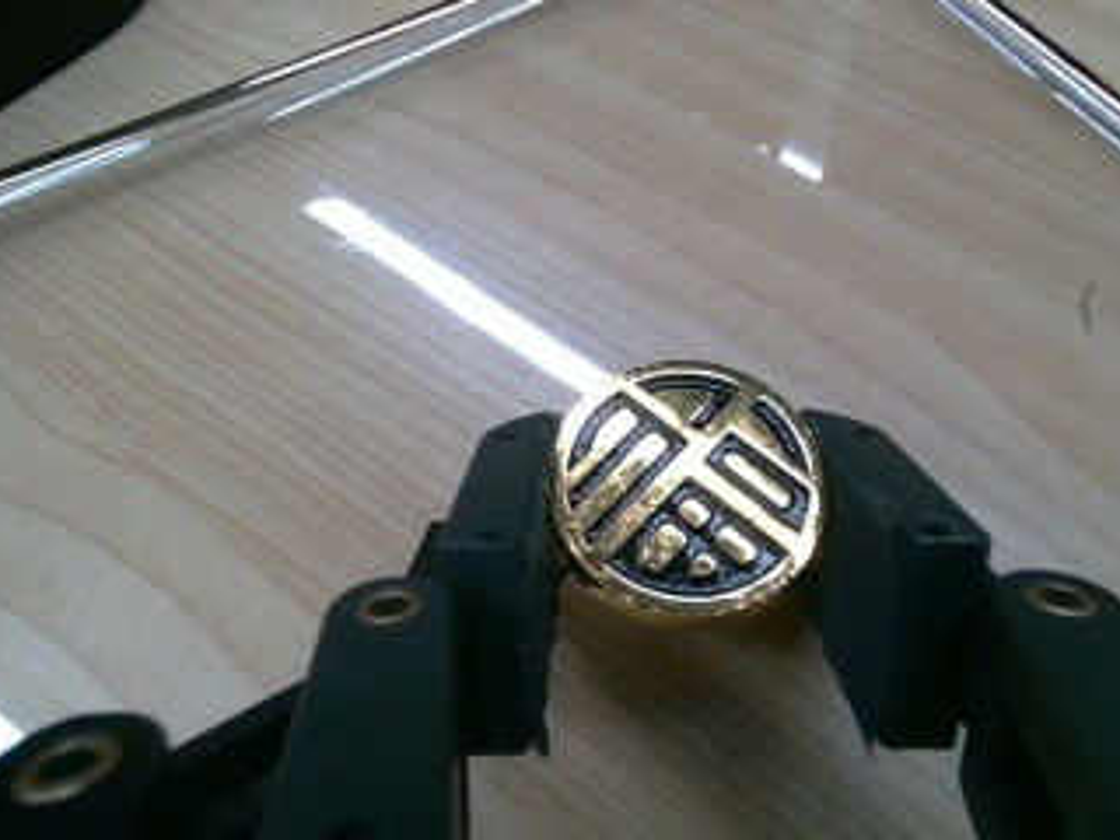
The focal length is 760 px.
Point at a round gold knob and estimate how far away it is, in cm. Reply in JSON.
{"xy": [687, 484], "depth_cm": 9.0}
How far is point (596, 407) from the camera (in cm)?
9.5
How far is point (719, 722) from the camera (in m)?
0.10
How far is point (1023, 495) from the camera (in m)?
0.12
